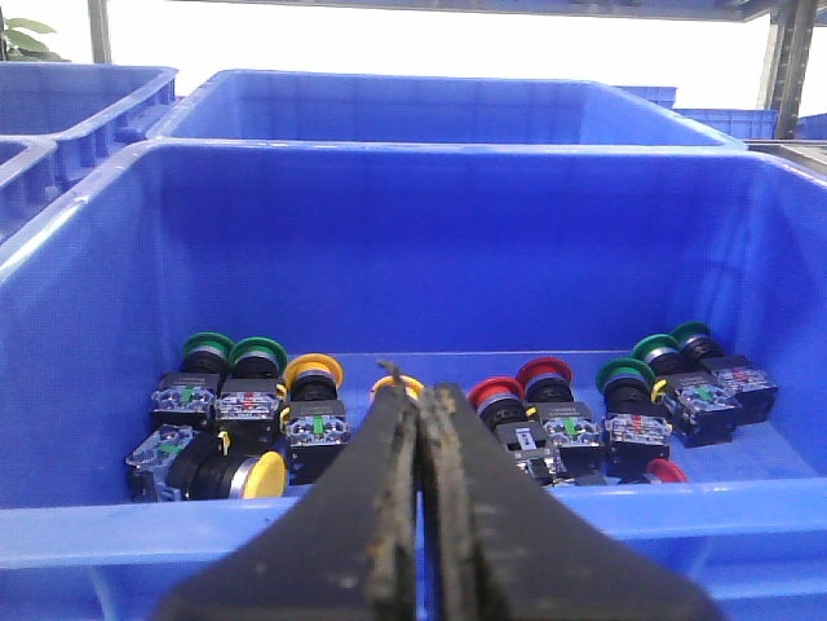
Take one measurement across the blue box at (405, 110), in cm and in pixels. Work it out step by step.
True span ~ 42.1 cm
Opposite edges: (181, 103), (682, 119)
Apparent span = sqrt((682 - 181)**2 + (119 - 103)**2) = 501 px
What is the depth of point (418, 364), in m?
0.467
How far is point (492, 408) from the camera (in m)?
0.382
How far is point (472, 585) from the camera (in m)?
0.070
